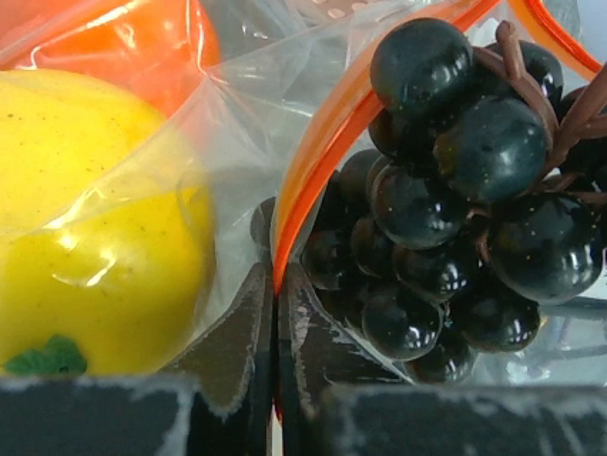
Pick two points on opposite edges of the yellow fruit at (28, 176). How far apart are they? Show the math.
Physical size ≈ 6.5 cm
Edges: (27, 71), (31, 346)
Apparent size = √((31 - 27)² + (346 - 71)²) = 275 px
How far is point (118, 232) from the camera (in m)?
0.126
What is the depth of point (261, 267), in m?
0.137
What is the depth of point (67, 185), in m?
0.124
